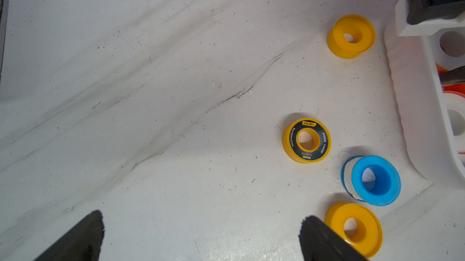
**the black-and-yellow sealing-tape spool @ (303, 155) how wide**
Maybe 59mm.

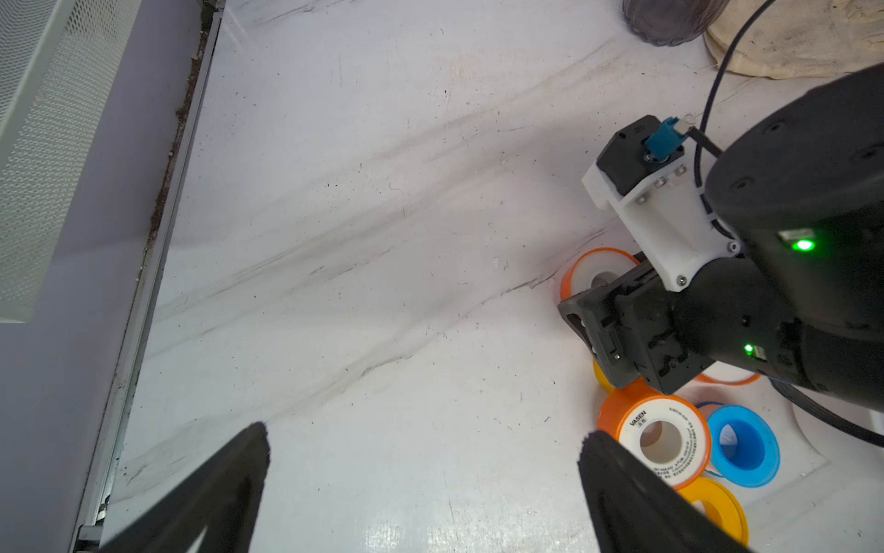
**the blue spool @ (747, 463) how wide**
Maybe 50mm.

